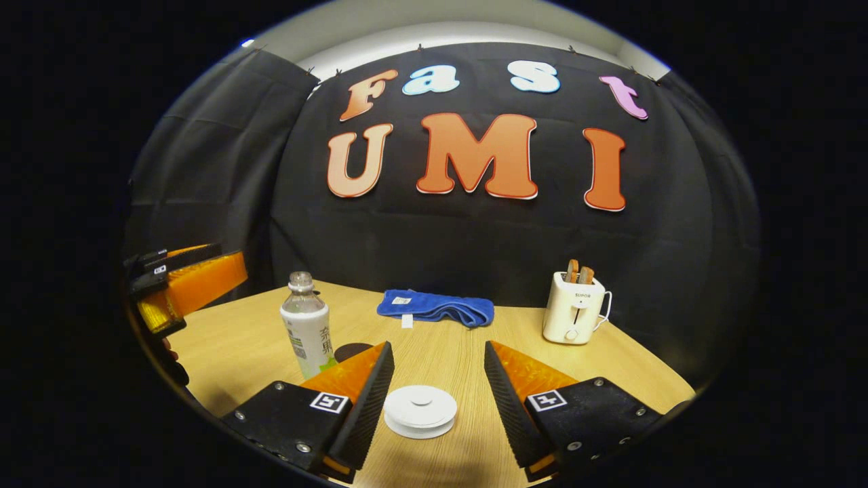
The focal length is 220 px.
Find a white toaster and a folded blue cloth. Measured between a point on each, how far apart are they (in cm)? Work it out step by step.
White toaster: pixel (573, 315), depth: about 42.7 cm
Folded blue cloth: pixel (437, 308), depth: about 66.2 cm
Offset in the image plane: about 30.8 cm
Depth offset = 66.2 - 42.7 = 23.5 cm
Total distance = sqrt(offset in the image plane^2 + depth offset^2) = sqrt(30.8^2 + 23.5^2) = 38.7 cm
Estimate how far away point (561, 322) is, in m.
0.446
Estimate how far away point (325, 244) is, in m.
0.827
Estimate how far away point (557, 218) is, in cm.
57.6
